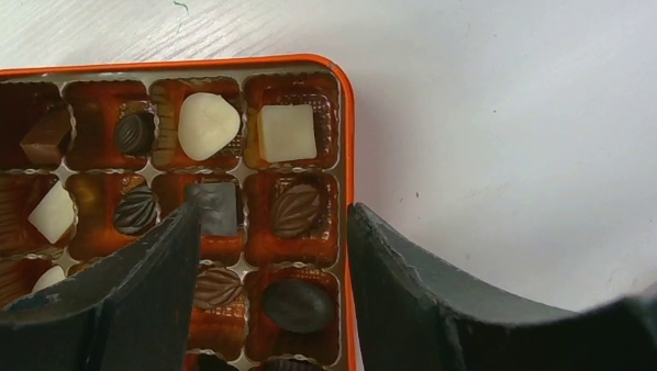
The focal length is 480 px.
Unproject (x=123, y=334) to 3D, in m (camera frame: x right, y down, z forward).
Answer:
(-0.032, 0.023, 0.073)

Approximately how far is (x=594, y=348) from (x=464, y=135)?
218mm

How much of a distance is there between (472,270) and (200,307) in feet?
0.457

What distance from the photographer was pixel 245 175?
0.729ft

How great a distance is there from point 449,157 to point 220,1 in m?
0.148

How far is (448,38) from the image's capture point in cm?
24.7

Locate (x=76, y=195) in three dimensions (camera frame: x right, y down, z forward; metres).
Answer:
(-0.126, 0.005, 0.225)

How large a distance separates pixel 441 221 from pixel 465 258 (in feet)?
0.075

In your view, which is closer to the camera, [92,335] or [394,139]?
[92,335]

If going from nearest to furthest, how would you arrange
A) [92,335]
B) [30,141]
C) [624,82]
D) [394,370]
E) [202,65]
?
[92,335]
[394,370]
[202,65]
[30,141]
[624,82]

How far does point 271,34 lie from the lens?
0.249 metres

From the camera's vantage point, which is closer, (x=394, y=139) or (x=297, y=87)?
(x=297, y=87)

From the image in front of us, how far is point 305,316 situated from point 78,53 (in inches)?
7.58

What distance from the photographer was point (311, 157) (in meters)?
0.231

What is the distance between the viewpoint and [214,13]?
0.249 metres

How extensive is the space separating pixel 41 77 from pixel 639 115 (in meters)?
0.288

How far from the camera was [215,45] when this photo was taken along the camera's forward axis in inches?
9.88

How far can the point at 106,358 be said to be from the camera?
65 millimetres

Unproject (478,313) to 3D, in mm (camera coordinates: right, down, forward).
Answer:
(20, 17, 69)

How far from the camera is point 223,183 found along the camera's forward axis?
223mm

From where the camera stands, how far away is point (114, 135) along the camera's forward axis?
0.752 feet

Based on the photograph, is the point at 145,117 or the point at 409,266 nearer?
the point at 409,266

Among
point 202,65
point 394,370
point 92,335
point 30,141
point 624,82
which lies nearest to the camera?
point 92,335
